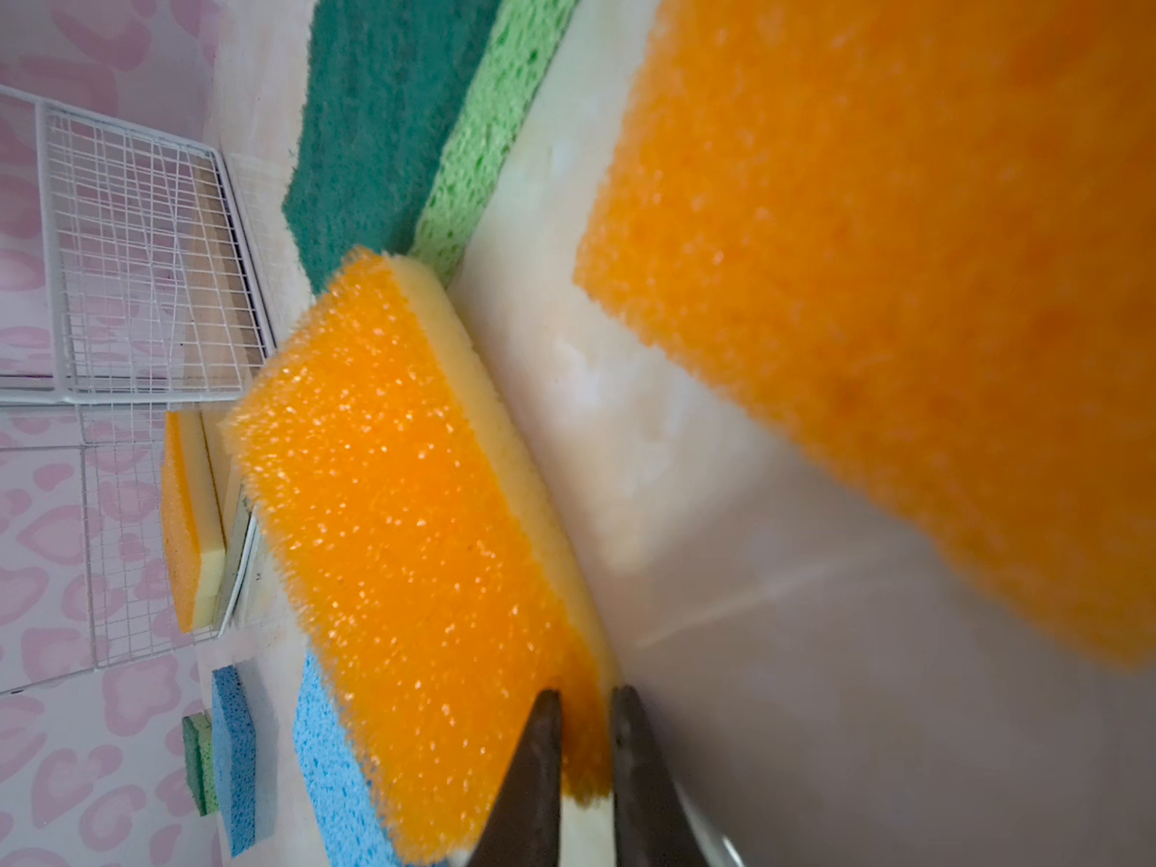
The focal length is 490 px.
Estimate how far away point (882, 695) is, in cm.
6.5
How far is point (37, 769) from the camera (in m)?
0.557
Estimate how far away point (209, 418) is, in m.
0.347
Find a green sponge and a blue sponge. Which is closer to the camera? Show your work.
Green sponge: at (442, 222), depth ~ 11.7 cm
Blue sponge: at (234, 731), depth ~ 37.0 cm
Compare the depths: 11.7 < 37.0
Answer: green sponge
